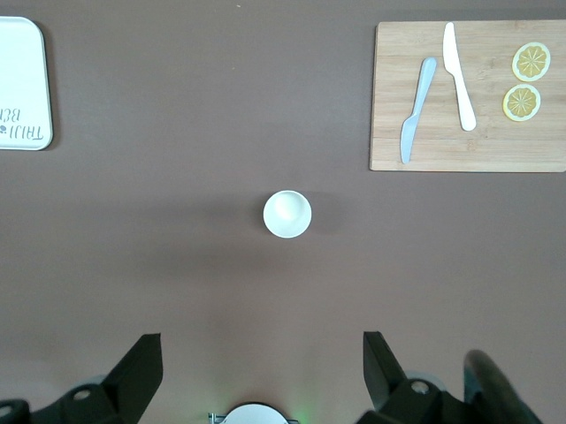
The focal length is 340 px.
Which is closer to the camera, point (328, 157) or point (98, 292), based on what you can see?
point (328, 157)

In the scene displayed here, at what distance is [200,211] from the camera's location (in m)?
0.628

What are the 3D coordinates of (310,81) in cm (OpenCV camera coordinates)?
(4.4, -22.4, 58.0)

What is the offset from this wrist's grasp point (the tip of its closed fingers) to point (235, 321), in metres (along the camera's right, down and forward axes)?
(-0.085, 0.149, 0.499)

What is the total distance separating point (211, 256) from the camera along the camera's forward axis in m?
0.642

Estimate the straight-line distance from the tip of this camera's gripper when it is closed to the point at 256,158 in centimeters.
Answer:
47.2

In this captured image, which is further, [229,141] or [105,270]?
[105,270]

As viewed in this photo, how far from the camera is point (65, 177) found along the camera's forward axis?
2.056 feet

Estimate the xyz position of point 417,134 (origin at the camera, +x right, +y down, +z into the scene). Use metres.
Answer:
(0.224, -0.133, 0.576)

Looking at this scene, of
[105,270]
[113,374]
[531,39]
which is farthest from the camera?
[105,270]

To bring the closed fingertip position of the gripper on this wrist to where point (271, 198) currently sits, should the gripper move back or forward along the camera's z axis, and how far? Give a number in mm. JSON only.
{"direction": "forward", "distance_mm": 408}

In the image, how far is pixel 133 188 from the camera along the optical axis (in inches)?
24.61

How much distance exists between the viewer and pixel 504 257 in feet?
2.029

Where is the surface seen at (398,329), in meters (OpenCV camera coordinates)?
(0.217, 0.221, 0.652)

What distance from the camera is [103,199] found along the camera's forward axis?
631mm

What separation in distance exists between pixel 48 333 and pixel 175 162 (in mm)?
444

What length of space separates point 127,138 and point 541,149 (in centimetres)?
71.8

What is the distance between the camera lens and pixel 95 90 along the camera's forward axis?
1.959ft

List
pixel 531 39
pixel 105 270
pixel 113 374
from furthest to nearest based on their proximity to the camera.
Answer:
pixel 105 270
pixel 531 39
pixel 113 374

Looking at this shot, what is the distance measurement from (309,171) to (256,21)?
0.870 ft

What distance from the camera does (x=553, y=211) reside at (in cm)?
60.0

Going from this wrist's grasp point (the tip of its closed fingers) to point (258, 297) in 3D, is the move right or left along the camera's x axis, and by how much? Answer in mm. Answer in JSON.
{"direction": "left", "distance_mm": 39}

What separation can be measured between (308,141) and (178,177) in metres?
0.242

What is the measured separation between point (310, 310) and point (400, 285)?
174 mm

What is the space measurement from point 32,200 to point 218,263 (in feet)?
1.215

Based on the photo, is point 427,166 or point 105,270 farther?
point 105,270

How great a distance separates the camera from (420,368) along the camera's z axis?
0.664 metres
